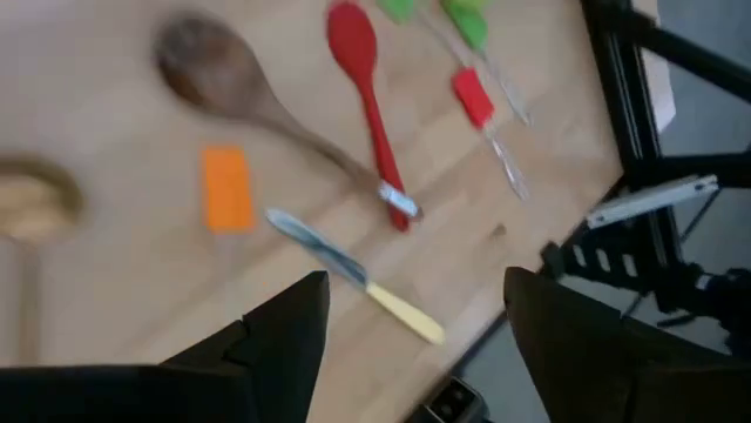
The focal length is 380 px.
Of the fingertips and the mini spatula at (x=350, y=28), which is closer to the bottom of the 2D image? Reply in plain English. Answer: The fingertips are closer to the bottom edge than the mini spatula at (x=350, y=28).
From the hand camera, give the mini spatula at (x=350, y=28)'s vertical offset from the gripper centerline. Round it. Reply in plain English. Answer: I'd say 0.09 m up.
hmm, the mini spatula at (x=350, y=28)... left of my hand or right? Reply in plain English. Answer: Left for the mini spatula at (x=350, y=28).
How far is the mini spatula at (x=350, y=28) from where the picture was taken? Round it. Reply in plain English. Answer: Depth: 0.30 m.
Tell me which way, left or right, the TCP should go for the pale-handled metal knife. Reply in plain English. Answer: Left, that's it.
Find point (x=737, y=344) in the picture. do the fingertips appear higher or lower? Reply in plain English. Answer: In the picture, the fingertips appear higher than point (x=737, y=344).
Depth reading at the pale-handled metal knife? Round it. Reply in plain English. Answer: 0.32 m or so.
